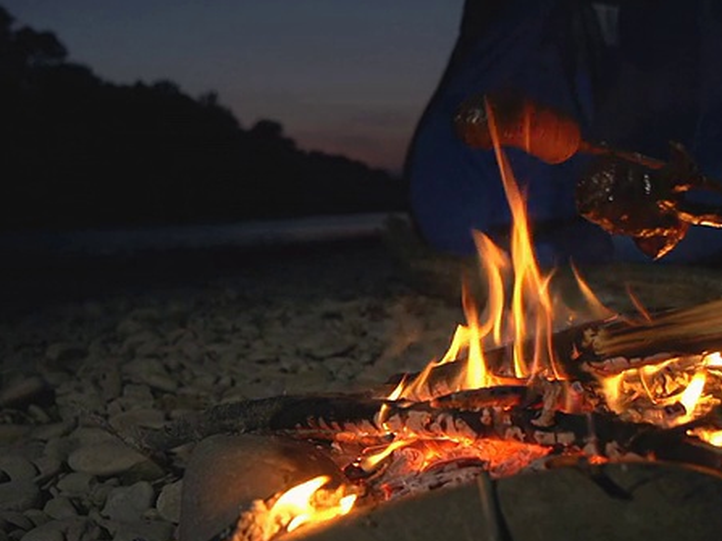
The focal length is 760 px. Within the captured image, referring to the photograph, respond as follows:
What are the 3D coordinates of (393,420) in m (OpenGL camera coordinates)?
(0.08, -0.38, -1.92)

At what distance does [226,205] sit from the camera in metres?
21.3

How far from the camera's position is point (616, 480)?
1404 millimetres

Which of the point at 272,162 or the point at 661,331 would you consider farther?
the point at 272,162

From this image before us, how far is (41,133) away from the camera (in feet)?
60.0

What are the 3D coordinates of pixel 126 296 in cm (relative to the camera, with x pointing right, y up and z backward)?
(-219, -24, -733)

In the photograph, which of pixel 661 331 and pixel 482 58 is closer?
pixel 661 331

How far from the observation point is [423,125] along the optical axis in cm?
563

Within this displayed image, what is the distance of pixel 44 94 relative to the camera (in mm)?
19911

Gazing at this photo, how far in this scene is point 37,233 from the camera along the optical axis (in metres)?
14.7

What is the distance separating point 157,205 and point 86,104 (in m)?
3.90

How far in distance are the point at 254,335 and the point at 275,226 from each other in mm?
13032

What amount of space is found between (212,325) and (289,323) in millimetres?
571

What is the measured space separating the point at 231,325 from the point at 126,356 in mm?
1035

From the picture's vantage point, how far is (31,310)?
6.54 metres

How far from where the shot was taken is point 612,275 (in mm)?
4980

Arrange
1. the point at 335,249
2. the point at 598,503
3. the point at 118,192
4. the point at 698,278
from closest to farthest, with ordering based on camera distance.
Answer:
the point at 598,503 → the point at 698,278 → the point at 335,249 → the point at 118,192

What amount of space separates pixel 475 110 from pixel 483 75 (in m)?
3.70

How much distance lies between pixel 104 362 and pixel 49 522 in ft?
7.17

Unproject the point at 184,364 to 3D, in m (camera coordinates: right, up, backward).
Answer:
(-1.03, -0.55, -4.56)

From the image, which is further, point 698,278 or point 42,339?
point 42,339

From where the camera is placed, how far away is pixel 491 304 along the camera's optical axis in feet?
8.08

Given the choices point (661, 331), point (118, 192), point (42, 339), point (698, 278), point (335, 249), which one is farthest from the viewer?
point (118, 192)
